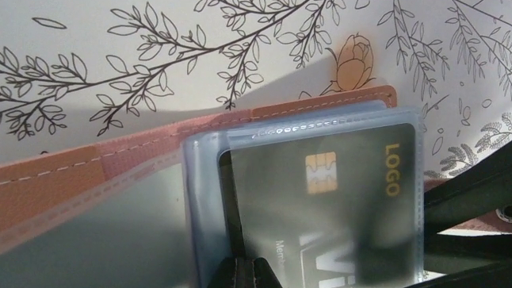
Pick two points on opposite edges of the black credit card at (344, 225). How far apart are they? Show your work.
Real size ≈ 5.4 cm
Edges: (231, 243), (414, 215)
Size in the image = √((414 − 231)² + (243 − 215)²) = 185 px
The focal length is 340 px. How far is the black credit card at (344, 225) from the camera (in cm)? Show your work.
Distance = focal length × real size / size in the image = 340 × 5.4 / 185 = 9.9 cm
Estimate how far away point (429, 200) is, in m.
0.105
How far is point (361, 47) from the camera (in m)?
0.112
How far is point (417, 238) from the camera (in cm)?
10.2
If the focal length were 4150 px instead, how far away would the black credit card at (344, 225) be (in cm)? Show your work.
Distance = focal length × real size / size in the image = 4150 × 5.4 / 185 = 121.1 cm
